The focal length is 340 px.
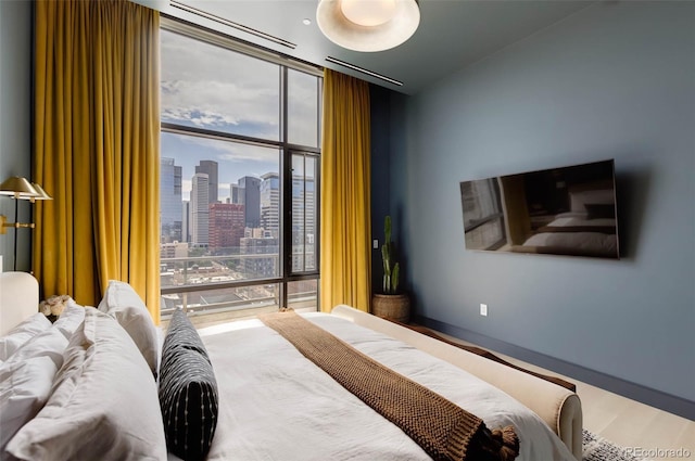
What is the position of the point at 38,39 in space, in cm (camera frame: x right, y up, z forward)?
(-223, 138, 246)

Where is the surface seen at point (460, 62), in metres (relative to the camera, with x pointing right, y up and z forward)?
(1.15, 1.70, 3.43)

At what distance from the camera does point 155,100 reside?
2957mm

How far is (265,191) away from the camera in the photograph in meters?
3.81

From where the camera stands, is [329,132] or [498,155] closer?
[498,155]

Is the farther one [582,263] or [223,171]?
[223,171]

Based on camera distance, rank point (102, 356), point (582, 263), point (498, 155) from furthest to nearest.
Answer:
point (498, 155), point (582, 263), point (102, 356)

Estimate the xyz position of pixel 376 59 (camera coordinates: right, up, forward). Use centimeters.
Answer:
(28, 168, 333)

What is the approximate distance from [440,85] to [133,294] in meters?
3.58

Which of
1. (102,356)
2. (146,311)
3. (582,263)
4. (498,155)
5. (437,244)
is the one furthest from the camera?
(437,244)

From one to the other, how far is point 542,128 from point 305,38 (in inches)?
87.3

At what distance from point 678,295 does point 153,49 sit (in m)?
4.37

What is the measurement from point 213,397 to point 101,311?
82 cm

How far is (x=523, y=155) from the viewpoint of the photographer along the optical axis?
3.07 meters

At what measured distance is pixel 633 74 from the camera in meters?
2.42

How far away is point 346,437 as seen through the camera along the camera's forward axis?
101 centimetres

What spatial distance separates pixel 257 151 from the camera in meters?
3.75

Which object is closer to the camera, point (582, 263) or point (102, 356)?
point (102, 356)

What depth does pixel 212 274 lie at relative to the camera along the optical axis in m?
3.49

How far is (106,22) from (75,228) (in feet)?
5.48

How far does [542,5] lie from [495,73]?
0.73 metres

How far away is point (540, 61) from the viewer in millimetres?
2951

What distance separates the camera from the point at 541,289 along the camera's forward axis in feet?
9.68
